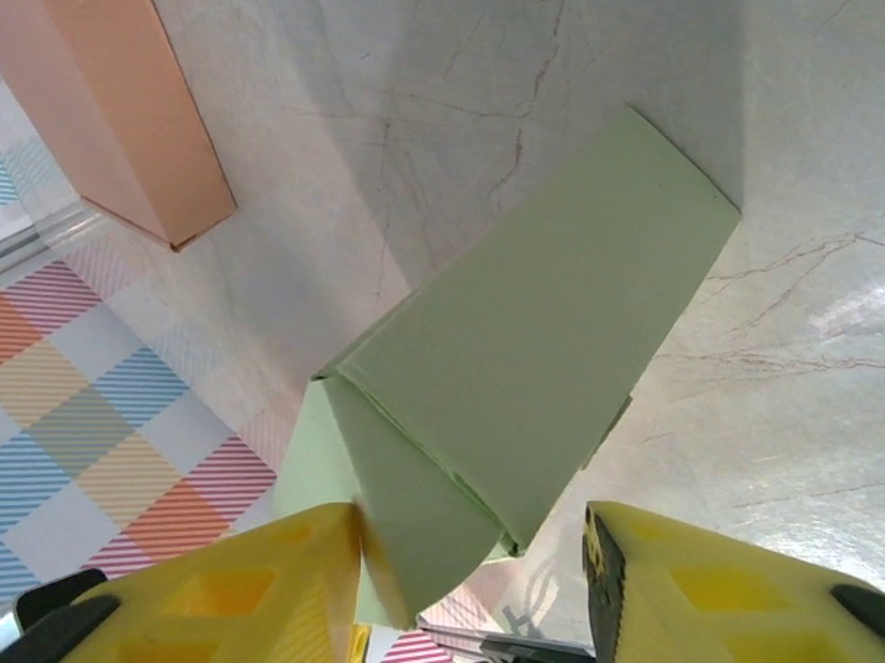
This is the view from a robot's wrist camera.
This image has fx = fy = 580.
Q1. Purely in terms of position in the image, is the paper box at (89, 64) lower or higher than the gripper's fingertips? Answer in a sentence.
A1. In the image, the paper box at (89, 64) appears higher than the gripper's fingertips.

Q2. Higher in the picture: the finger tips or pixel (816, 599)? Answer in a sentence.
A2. In the picture, the finger tips appear higher than pixel (816, 599).

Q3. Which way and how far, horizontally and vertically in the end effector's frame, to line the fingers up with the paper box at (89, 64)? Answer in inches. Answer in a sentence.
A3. The gripper should go 6.1 in to the left and 2.4 in up.

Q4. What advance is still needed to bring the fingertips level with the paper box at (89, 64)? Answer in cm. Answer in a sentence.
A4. In the pointing direction, the distance still to close between the jaws and the paper box at (89, 64) is 18.6 cm.

